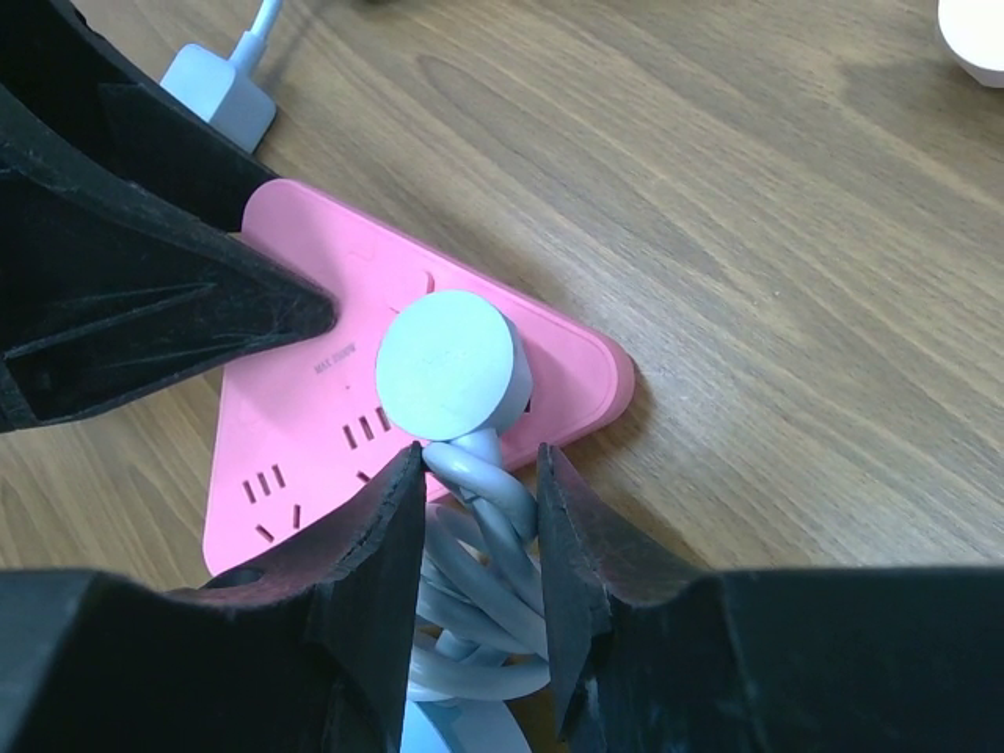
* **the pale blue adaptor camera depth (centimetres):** 25.3
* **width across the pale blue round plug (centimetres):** 3.7
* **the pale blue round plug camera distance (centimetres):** 14.5
